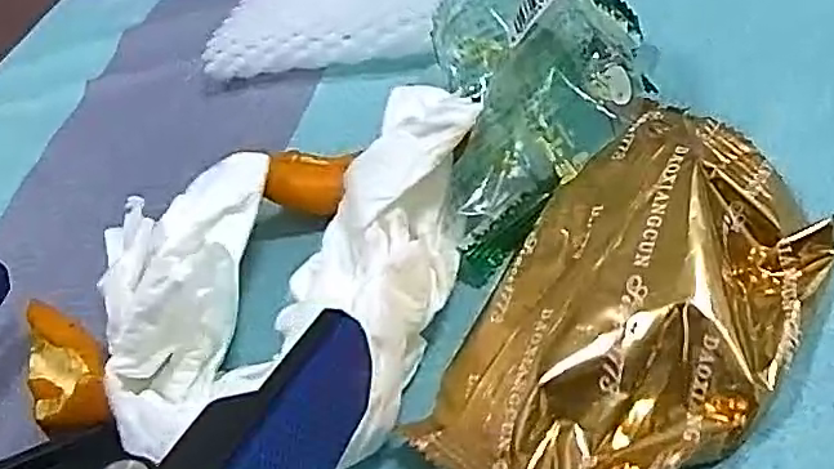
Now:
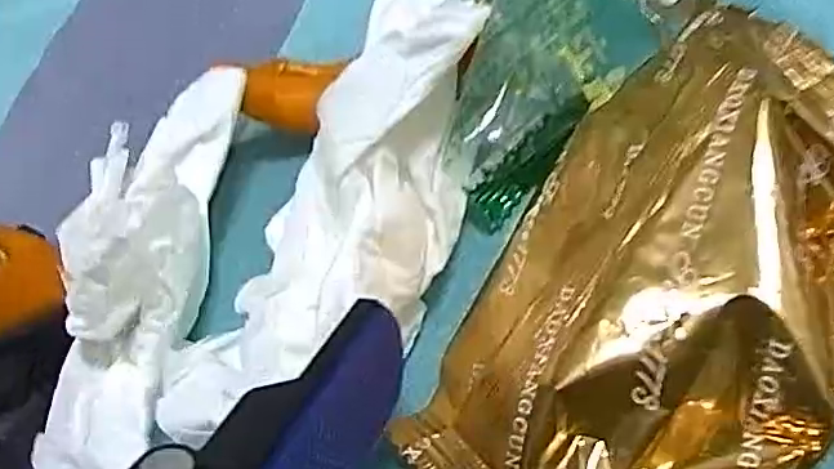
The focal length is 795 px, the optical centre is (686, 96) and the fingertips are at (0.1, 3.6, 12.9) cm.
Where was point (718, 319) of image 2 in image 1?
[664, 322]
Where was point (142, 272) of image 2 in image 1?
[189, 315]
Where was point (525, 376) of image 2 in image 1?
[514, 377]
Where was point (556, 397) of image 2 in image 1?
[539, 390]
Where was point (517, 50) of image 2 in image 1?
[502, 139]
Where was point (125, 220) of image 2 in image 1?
[177, 270]
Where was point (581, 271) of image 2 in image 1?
[557, 298]
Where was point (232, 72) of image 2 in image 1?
[256, 157]
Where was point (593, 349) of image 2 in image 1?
[568, 352]
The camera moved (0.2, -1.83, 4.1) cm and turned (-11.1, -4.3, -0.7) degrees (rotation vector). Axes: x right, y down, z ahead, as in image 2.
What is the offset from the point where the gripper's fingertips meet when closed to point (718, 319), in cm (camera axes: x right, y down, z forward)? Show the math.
Match in image 1: (664, 322)
Lens distortion: small
Corrected for the turn = (664, 322) rotated by (11.1, 4.3, 0.7) degrees = (722, 162)
Shift in y = 162 - 319 = -157 px
Pixels from centre = 162 - 96 = 66 px
Depth = (focal length * move down - pixels from centre * move ahead) / shift = (795 * (-1.83) - 66 * 4.1) / (-157) = (-1454.85 - 270.6) / (-157) = -1725.45 / (-157) = 11.0 cm
Right of the camera = (x - centre x) * depth / focal length = (718 - 686) * 11.0 / 795 = 0.4 cm
Down from the camera = (y - centre y) * depth / focal length = (319 - 96) * 11.0 / 795 = 3.1 cm
From the fingertips = (right, down, depth) - fingertips = (0.4, 3.1, 11.0) - (0.1, 3.6, 12.9) = (0.3, -0.5, -1.9) cm
Between the fingers? yes
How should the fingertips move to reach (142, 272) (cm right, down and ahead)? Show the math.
Match in image 1: (189, 315)
Lens distortion: large, but it has little effect on this depth
Corrected for the turn = (189, 315) rotated by (11.1, 4.3, 0.7) degrees = (281, 145)
Shift in x = 281 - 142 = 139 px
Pixels from centre = 281 - 686 = -405 px
Depth = (focal length * move right - pixels from centre * move ahead) / shift = (795 * 0.2 - (-405) * 4.1) / 139 = (159 - (-1660.5)) / 139 = 1819.5 / 139 = 13.1 cm
Right of the camera: about -11.1 cm
Down from the camera: about 3.6 cm
From the fingertips = (right, down, depth) - fingertips = (-11.1, 3.6, 13.1) - (0.1, 3.6, 12.9) = (-11.2, 0.0, 0.2) cm
Between the fingers? no
